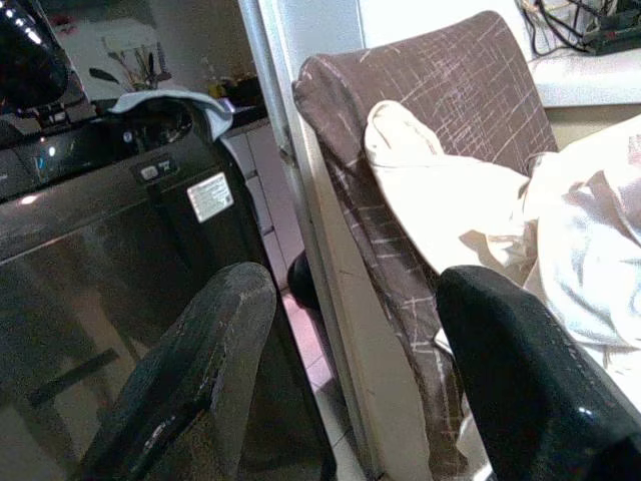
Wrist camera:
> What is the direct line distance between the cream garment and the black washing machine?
about 36.4 cm
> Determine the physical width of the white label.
about 5.6 cm
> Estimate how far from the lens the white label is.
about 52.6 cm
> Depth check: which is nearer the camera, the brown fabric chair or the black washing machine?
the brown fabric chair
